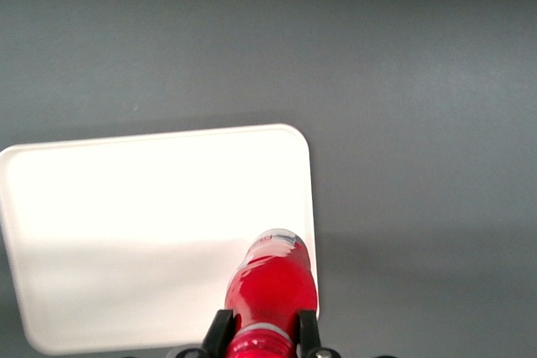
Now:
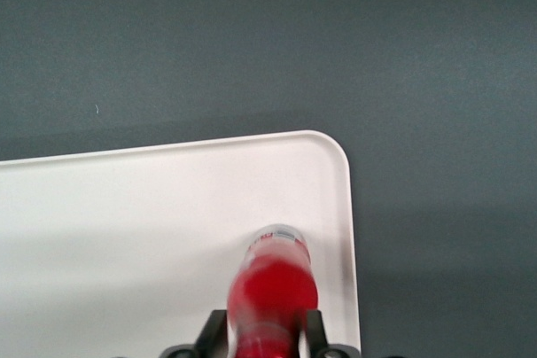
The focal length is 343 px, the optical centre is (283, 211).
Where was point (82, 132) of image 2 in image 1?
[123, 122]
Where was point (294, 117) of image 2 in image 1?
[270, 115]
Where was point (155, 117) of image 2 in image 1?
[174, 113]
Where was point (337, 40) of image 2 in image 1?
[300, 62]
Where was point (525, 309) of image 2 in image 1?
[435, 256]
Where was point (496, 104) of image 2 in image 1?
[411, 108]
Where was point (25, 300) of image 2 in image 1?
[77, 241]
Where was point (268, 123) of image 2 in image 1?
[252, 119]
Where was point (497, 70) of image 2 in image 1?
[411, 85]
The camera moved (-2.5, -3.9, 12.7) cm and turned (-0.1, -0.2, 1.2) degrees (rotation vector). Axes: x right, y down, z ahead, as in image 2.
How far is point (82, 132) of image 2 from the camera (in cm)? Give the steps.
Match in image 1: (123, 122)
Lens distortion: small
Without the rotation = (123, 122) rotated by (0.1, 0.2, -1.2) degrees = (123, 125)
Shift in x = 123 - 82 = 41 px
Pixels from centre = 123 - 283 = -160 px
Depth = (focal length * move right - pixels from centre * move ahead) / shift = (343 * (-2.5) - (-160) * 12.7) / 41 = (-857.5 - (-2032)) / 41 = 1174.5 / 41 = 28.6 cm
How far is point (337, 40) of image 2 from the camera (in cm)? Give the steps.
Match in image 1: (300, 62)
Lens distortion: small
Without the rotation = (300, 62) rotated by (0.1, 0.2, -1.2) degrees = (298, 61)
Shift in x = 298 - 337 = -39 px
Pixels from centre = 298 - 283 = 15 px
Depth = (focal length * move right - pixels from centre * move ahead) / shift = (343 * (-2.5) - 15 * 12.7) / (-39) = (-857.5 - 190.5) / (-39) = -1048 / (-39) = 26.9 cm
